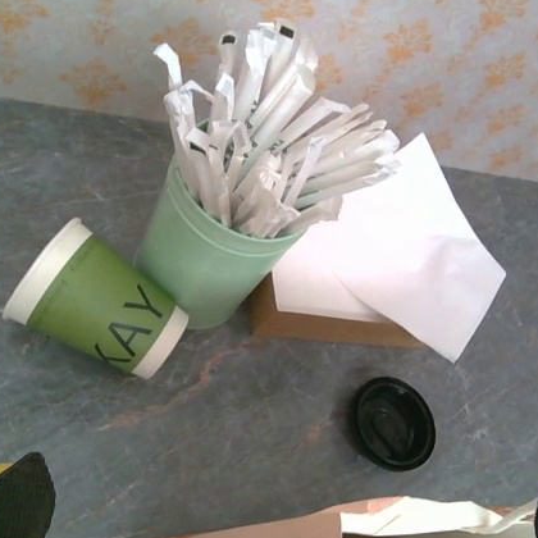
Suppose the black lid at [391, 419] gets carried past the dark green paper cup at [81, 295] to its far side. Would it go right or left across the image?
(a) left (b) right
a
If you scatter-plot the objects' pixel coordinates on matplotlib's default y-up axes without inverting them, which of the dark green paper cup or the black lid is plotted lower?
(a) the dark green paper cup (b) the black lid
a
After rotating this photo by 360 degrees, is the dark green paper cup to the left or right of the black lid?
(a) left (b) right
a
